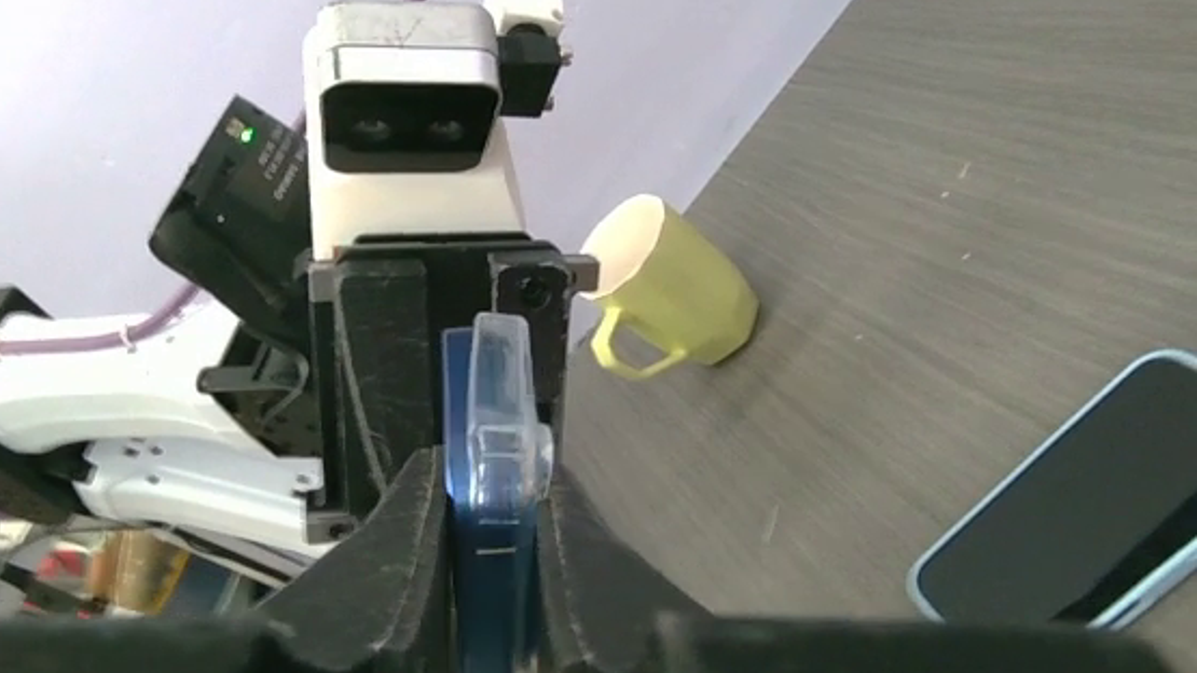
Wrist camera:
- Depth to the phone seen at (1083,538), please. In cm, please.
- Close to 33.9 centimeters.
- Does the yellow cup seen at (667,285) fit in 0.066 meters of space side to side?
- no
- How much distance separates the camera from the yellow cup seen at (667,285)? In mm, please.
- Roughly 536 millimeters.
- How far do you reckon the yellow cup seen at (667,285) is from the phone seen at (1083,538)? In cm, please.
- The distance is about 26.8 centimeters.
